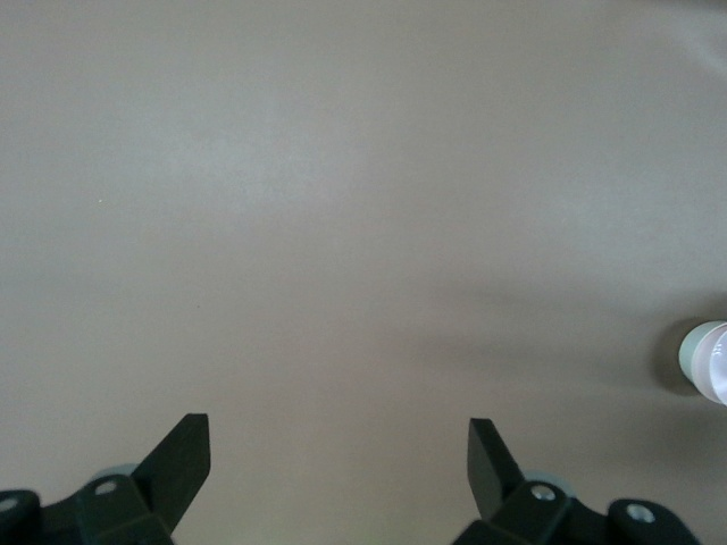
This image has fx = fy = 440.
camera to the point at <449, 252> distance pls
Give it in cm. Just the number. 62.9
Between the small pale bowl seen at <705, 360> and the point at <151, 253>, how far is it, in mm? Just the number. 784
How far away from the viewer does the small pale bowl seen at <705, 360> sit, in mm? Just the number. 582
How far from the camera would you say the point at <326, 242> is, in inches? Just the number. 24.9
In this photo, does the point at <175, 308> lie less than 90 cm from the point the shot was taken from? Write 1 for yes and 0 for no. 1
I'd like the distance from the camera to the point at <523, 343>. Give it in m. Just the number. 0.642
